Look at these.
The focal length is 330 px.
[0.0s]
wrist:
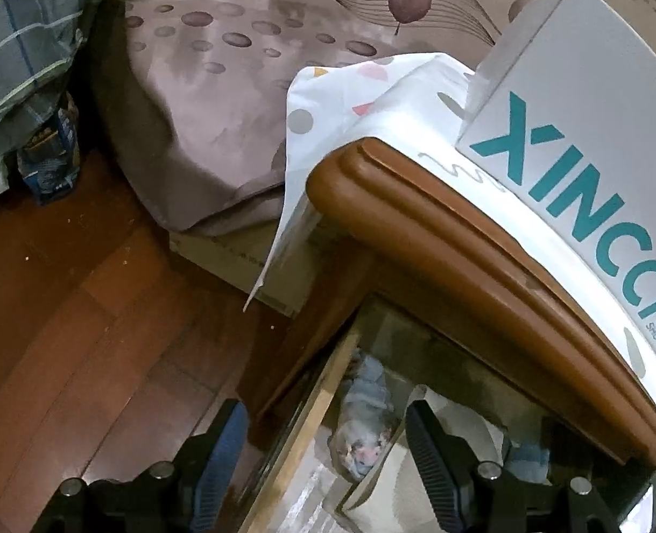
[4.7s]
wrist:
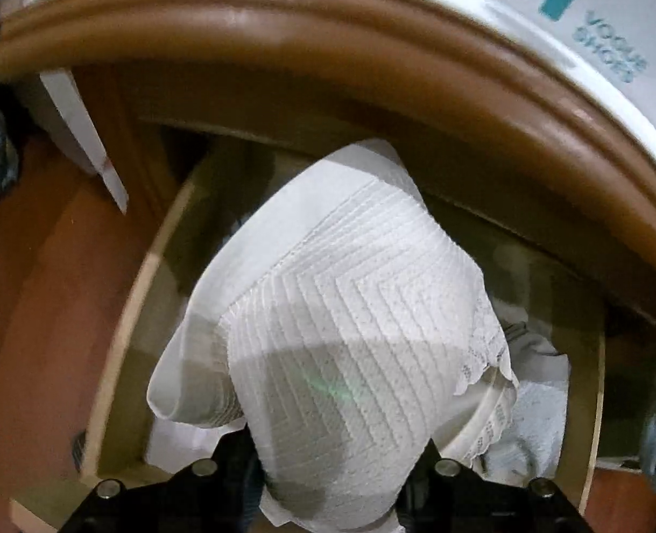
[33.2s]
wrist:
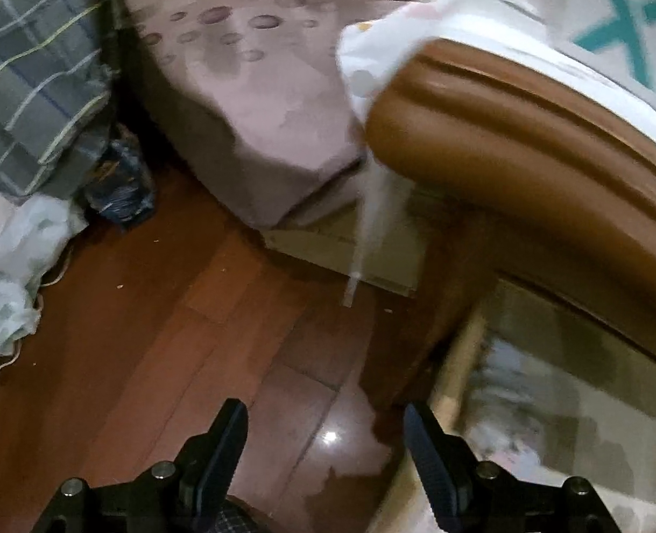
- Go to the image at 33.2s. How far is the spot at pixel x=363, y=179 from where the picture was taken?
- approx. 38.6 cm
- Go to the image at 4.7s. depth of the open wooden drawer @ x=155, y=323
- approx. 19.1 cm
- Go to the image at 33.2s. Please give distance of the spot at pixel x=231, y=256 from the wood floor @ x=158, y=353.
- approx. 23.4 cm
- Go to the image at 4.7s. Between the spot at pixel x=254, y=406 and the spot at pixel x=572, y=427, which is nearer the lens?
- the spot at pixel x=254, y=406
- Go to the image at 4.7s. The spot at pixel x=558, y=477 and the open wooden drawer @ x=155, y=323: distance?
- approx. 34.8 cm
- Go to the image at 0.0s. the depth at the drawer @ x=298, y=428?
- approx. 20.2 cm
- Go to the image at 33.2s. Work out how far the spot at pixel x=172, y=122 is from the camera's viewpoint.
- approx. 58.7 cm
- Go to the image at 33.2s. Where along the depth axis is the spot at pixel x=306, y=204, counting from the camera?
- approx. 43.8 cm
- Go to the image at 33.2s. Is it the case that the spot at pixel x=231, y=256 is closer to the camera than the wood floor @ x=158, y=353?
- no
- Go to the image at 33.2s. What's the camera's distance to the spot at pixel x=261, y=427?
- approx. 45.5 cm
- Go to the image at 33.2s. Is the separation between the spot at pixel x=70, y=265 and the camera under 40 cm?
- no
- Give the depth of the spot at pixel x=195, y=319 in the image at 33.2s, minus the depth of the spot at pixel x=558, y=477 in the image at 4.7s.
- 37.2 cm
